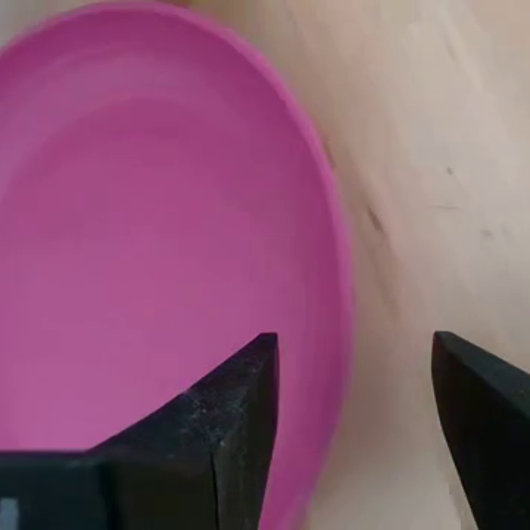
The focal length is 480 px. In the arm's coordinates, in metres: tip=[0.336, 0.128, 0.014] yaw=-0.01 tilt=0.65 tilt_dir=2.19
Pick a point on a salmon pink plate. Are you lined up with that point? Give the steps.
Salmon pink plate: pixel (115, 237)
Where the gripper would land if lowered straight down: (391, 348)
Error right in the image ≈ -0.098 m
Error up in the image ≈ 0.038 m
Image right, in the arm's axes = (cos(yaw), sin(yaw)) = (cos(-0.01), sin(-0.01)) = (1.000, -0.010)
Image up, in the arm's axes = (-sin(yaw), cos(yaw)) = (0.010, 1.000)
Move = error right × image right + error up × image up = -0.098 × (1.000, -0.010) + 0.038 × (0.010, 1.000) = (-0.098, 0.039) m
Goal = tip + move = (0.336, 0.128) + (-0.098, 0.039) = (0.238, 0.167) m
Distance to move = √((-0.098)² + 0.039²) = 0.105 m
Lined up (within 0.02 m)? 0.105 ≥ 0.02, so no
